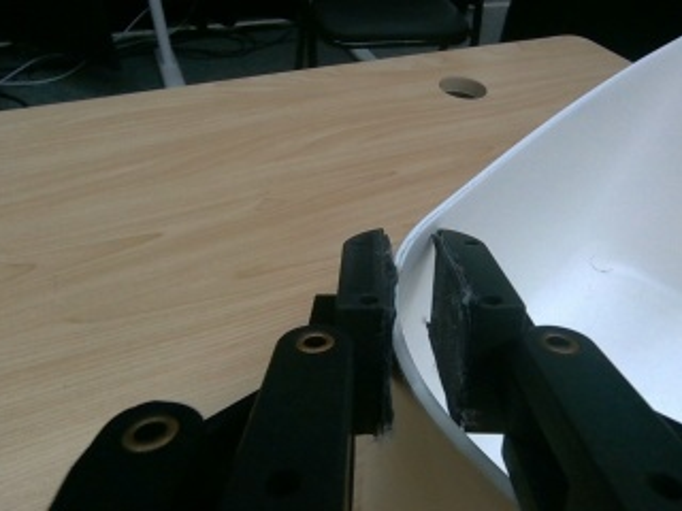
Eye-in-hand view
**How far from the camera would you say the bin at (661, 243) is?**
roughly 25.4 centimetres

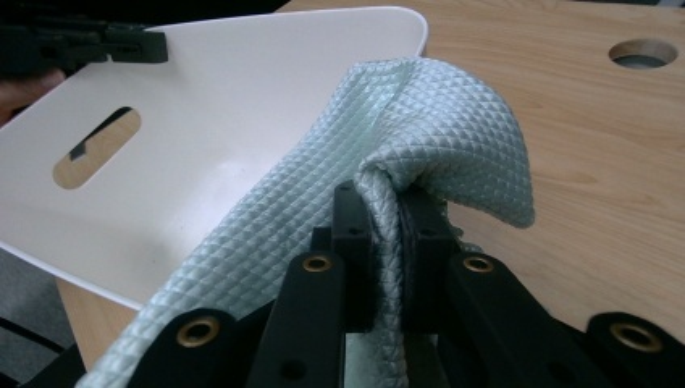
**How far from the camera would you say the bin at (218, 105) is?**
roughly 31.8 centimetres

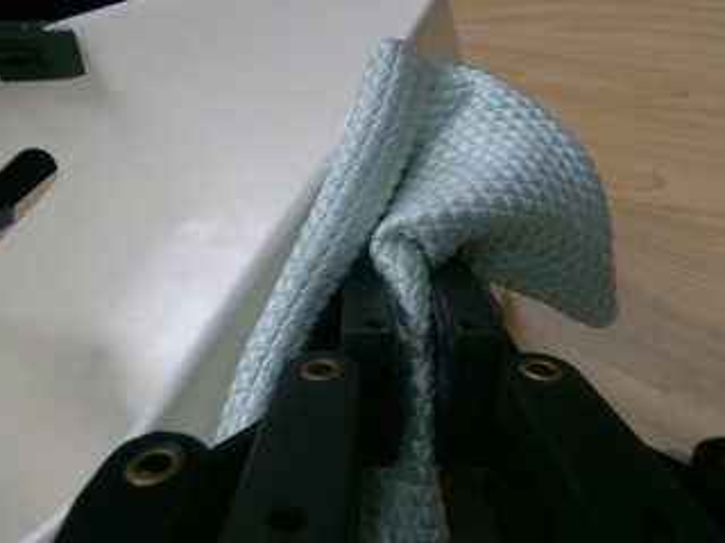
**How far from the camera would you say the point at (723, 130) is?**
roughly 24.1 centimetres

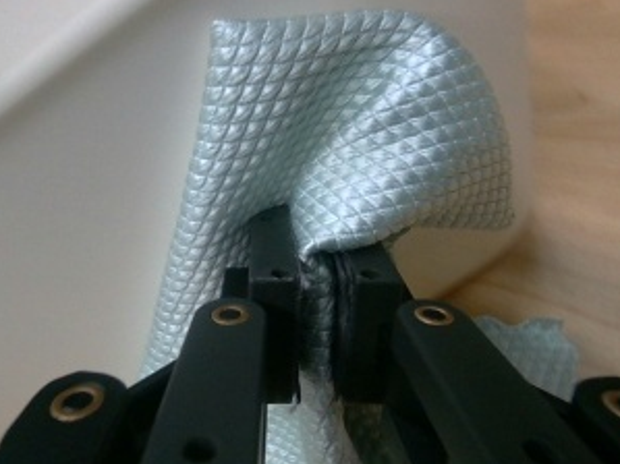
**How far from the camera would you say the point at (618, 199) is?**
roughly 17.9 centimetres

